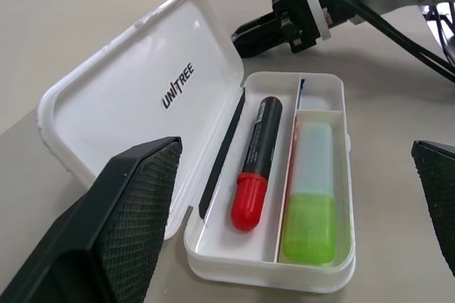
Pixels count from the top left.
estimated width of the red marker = 0.017 meters
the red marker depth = 0.210 meters
